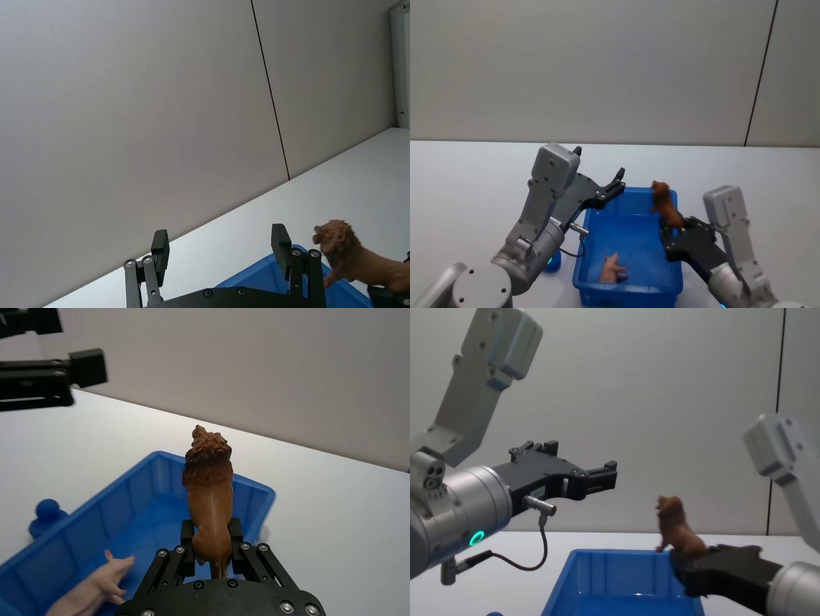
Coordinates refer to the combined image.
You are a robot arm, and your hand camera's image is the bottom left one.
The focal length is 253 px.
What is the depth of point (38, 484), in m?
0.406
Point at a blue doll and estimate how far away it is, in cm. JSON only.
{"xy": [48, 515], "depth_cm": 30.7}
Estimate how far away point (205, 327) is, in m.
0.505
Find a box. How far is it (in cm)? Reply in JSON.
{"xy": [116, 513], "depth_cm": 30.6}
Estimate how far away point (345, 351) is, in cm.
41.8
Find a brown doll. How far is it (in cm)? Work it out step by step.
Position in the image: (208, 482)
Edges: (207, 432), (207, 561)
Span in the image = 561 − 432 = 129 px
Physical span ≈ 8.0 cm
Depth = focal length × physical span / span in the image = 253 × 8.0 / 129 = 15.7 cm
